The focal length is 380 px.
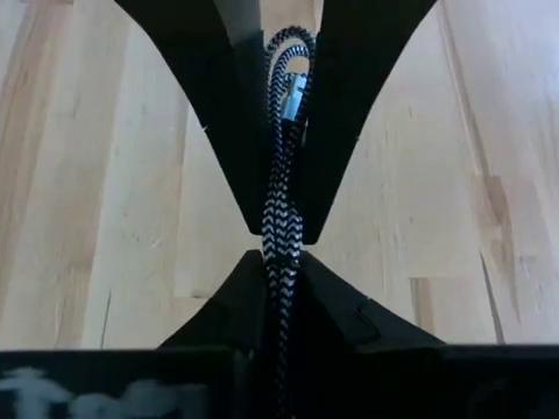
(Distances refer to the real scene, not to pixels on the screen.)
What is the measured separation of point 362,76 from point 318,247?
0.154 m

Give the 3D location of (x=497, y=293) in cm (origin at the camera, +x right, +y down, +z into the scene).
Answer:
(12.2, 4.7, 22.4)

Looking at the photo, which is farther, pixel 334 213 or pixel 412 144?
pixel 412 144

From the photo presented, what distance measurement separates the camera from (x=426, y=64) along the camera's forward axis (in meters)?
0.274

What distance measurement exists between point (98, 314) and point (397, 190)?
18.7 cm

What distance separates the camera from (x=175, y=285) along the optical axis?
20.5 cm

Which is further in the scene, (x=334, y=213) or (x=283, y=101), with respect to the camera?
(x=334, y=213)

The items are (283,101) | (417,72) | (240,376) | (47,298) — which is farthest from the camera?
(417,72)

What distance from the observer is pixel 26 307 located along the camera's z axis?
193 millimetres

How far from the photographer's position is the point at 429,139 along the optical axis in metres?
0.254

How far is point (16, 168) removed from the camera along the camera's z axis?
0.218 metres

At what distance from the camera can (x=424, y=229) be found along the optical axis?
0.232 meters

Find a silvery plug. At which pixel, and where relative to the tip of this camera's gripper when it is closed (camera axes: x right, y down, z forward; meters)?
(292, 90), offset (0.003, -0.052, -0.002)

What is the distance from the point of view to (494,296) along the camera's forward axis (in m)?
0.223

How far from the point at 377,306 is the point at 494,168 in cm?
21.4

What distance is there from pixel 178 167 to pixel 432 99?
0.175 m

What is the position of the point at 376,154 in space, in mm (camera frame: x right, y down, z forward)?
(61, -35, 246)

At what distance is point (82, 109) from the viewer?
0.235 m
